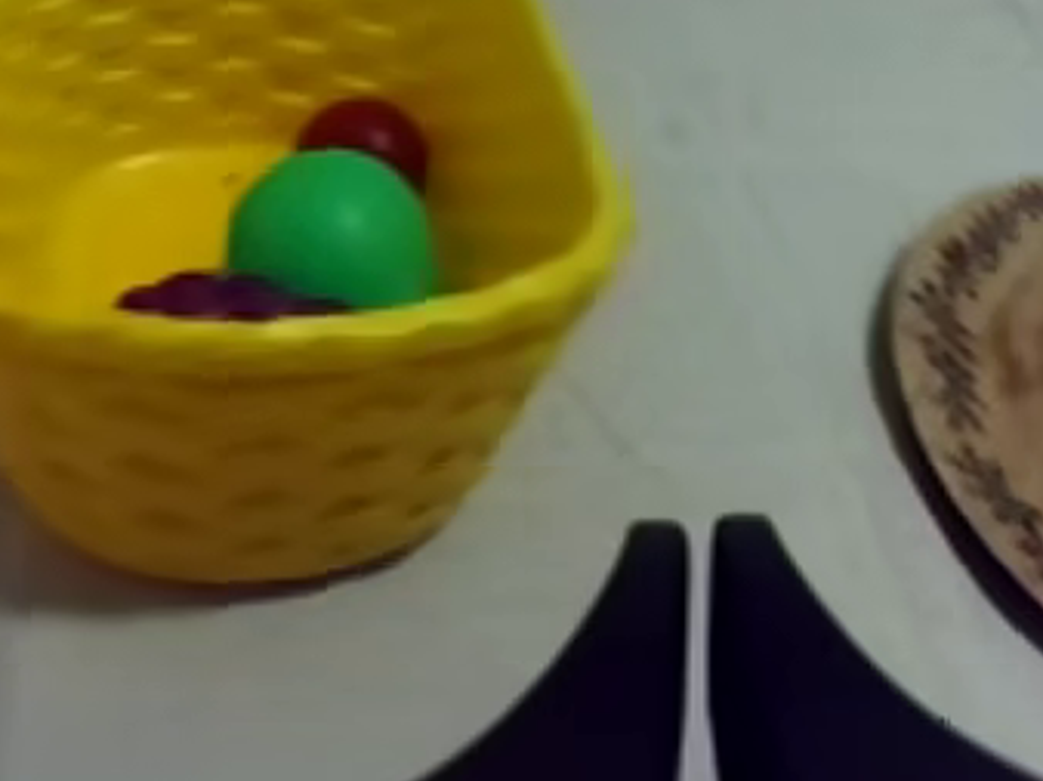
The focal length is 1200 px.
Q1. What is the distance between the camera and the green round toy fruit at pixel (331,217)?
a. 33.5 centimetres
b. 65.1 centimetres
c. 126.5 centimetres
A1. a. 33.5 centimetres

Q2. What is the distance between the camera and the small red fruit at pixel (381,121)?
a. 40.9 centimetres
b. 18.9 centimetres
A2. a. 40.9 centimetres

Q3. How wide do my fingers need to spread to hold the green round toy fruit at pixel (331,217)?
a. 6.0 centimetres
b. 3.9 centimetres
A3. a. 6.0 centimetres

